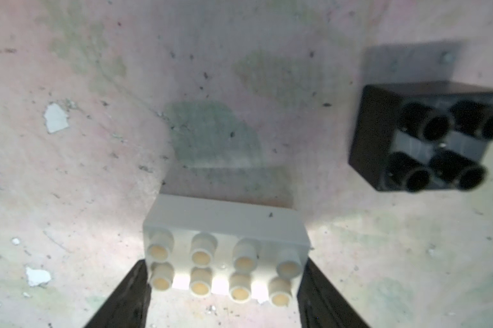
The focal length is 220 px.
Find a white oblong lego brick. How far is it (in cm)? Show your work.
Position in the image: (200, 291)
Edge pixels: (199, 296), (202, 268)
Span in pixels = √((202 − 199)² + (296 − 268)²) = 28 px
Real span ≈ 1.1 cm
Distance = focal length × real span / span in pixels = 220 × 1.1 / 28 = 8.6 cm
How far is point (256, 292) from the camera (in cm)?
8.6
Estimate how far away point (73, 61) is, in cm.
7.8
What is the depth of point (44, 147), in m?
0.092
